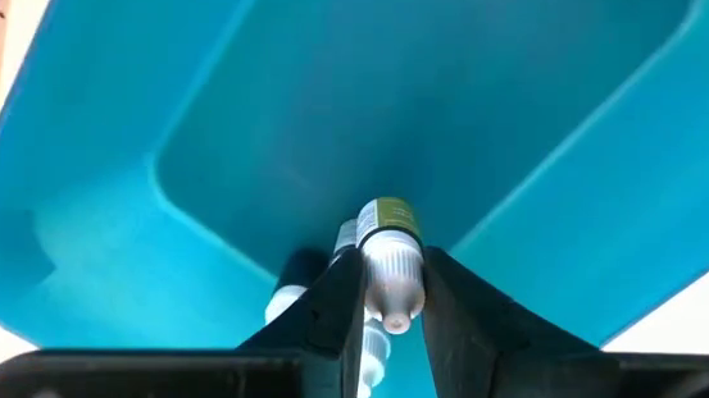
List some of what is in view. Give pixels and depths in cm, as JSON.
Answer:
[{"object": "small bottle", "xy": [390, 262], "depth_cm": 9.6}]

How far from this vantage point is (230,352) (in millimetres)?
37

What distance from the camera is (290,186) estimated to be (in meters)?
0.155

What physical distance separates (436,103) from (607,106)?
56 mm

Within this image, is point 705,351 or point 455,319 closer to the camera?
point 455,319

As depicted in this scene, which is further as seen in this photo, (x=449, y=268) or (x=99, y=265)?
(x=99, y=265)

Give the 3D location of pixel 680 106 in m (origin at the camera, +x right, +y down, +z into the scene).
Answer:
(0.105, -0.030, 0.132)

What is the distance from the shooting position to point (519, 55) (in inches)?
5.15

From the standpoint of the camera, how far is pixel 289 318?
68mm

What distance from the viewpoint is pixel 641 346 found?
0.168 m

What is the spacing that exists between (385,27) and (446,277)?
85 mm

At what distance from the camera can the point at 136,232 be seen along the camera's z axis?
0.146m

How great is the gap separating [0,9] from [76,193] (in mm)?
71

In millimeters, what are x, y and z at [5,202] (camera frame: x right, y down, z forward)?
(-90, 1, 106)

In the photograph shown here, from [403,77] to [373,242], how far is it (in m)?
0.063

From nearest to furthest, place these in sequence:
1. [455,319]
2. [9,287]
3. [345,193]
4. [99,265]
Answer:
[455,319]
[9,287]
[99,265]
[345,193]

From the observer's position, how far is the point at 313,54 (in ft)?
0.447

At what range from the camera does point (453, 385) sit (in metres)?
0.076
